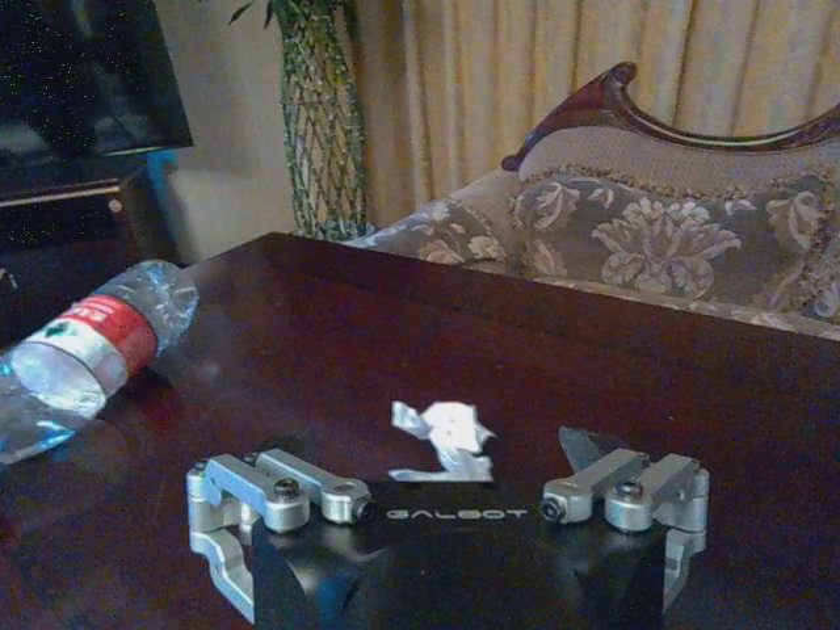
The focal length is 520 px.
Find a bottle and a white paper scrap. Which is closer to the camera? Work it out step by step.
Bottle: pixel (82, 352), depth ≈ 31.6 cm
White paper scrap: pixel (445, 439), depth ≈ 25.3 cm
Comparison: 25.3 < 31.6
Closer to the camera: white paper scrap
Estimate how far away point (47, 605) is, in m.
0.224
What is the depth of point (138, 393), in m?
0.364
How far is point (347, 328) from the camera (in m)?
0.415
